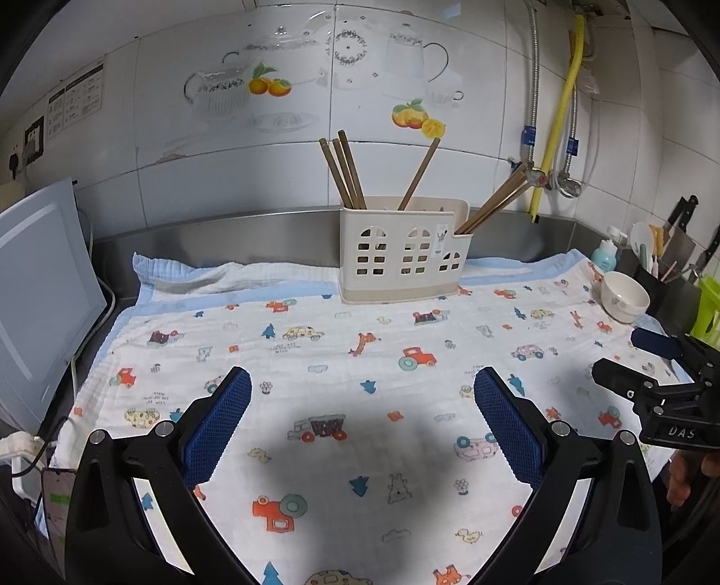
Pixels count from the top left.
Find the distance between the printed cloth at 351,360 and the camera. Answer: 307 millimetres.
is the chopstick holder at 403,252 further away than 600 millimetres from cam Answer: No.
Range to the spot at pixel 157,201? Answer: 351 millimetres.
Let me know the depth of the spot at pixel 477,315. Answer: 388 millimetres.
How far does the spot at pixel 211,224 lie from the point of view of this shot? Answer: 381 millimetres.
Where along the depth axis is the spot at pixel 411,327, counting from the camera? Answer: 362 millimetres.
